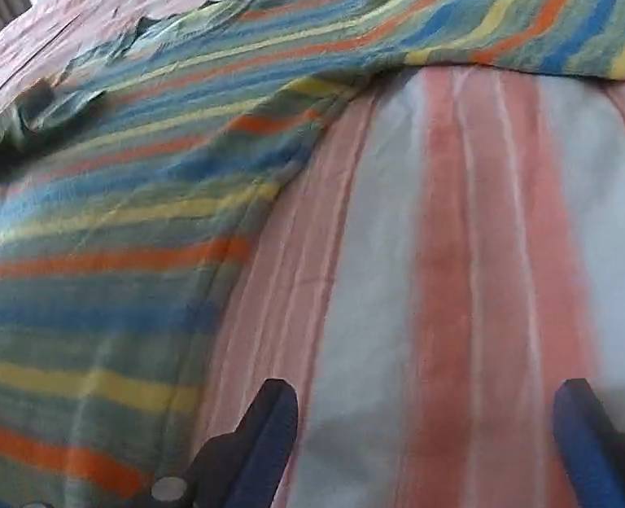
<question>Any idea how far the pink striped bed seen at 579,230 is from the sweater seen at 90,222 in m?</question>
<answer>0.215</answer>
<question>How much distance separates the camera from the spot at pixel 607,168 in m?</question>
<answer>0.148</answer>
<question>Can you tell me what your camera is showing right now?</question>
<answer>A striped, long-sleeved top in green, blue, yellow and orange lies on pink and white striped bedding, with my two gripper fingers at the bottom.</answer>
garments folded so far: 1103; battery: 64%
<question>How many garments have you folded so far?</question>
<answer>1103 garments</answer>
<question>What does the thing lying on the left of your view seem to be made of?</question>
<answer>Knitted or woven fabric</answer>
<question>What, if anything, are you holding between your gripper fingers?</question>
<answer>Nothing</answer>
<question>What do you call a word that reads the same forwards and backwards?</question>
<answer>A word that reads the same both ways is called a palindrome.</answer>
